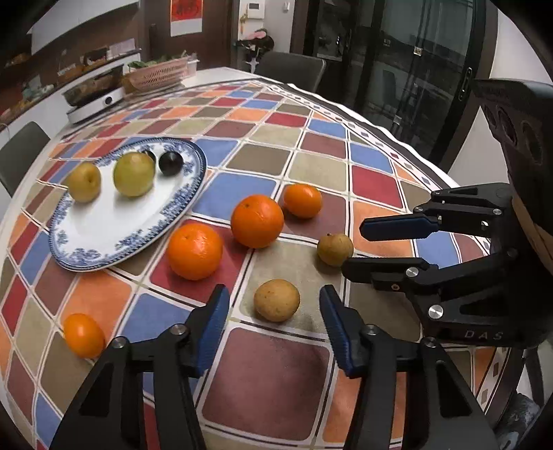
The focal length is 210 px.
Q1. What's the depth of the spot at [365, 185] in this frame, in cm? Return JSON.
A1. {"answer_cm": 23.4}

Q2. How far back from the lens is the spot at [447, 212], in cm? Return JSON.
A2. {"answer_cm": 10.8}

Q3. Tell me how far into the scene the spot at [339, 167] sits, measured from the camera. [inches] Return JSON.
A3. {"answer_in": 10.0}

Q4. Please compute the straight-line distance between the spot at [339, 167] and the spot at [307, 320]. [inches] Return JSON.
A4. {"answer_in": 7.7}

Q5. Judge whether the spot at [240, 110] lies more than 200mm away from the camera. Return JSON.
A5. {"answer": true}

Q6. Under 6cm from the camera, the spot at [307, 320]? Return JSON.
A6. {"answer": false}

